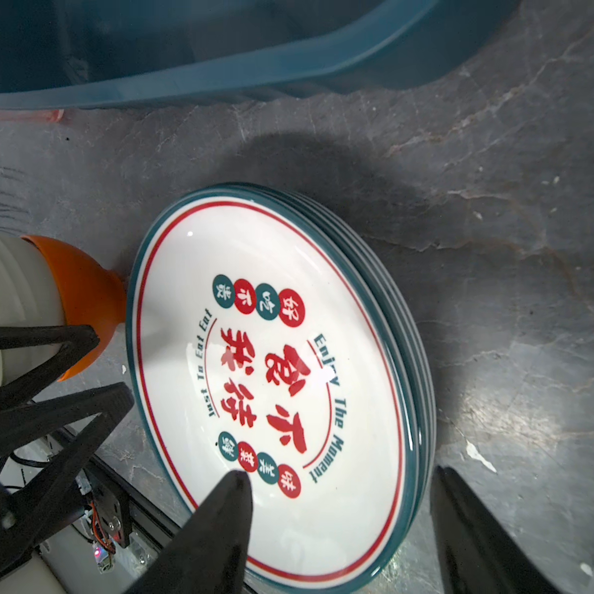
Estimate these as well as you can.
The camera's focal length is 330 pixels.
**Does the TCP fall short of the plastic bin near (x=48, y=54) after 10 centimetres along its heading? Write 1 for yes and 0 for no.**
1

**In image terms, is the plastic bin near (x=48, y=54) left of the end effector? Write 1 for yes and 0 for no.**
1

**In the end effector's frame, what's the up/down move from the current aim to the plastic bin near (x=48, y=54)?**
12.6 centimetres up

